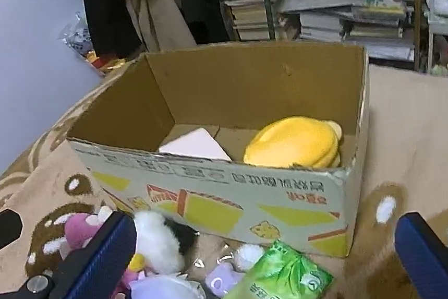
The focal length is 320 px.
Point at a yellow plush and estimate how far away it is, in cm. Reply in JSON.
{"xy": [293, 143], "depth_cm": 28.0}
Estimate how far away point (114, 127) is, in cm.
30.9
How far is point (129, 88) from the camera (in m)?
0.325
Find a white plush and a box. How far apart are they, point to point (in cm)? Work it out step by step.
White plush: at (159, 239), depth ≈ 23.9 cm
Box: at (214, 189), depth ≈ 21.5 cm
Gap across the image ≈ 7.0 cm
Depth gap = 23.9 - 21.5 = 2.4 cm
Total distance = √(gap across the image² + depth gap²) = √(7.0² + 2.4²) = 7.4 cm
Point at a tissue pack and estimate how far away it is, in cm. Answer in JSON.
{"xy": [275, 291], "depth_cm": 20.1}
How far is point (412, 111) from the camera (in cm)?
34.7
